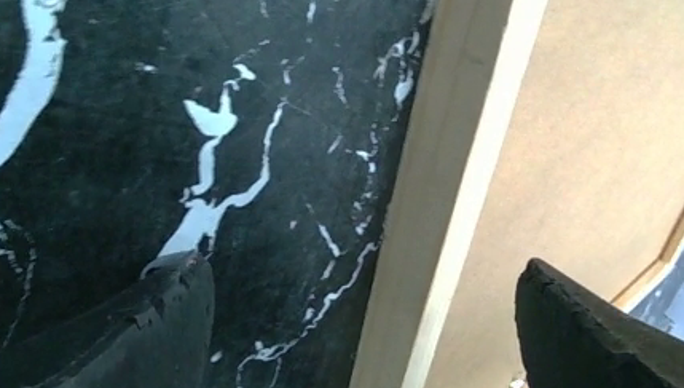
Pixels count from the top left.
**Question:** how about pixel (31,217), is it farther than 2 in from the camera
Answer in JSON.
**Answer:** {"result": true}

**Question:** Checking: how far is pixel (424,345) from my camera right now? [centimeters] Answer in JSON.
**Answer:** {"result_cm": 21.4}

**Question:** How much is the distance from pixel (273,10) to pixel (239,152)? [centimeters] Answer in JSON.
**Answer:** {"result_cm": 3.0}

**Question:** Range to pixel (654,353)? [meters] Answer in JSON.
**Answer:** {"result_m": 0.089}

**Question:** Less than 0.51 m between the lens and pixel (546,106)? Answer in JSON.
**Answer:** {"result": true}

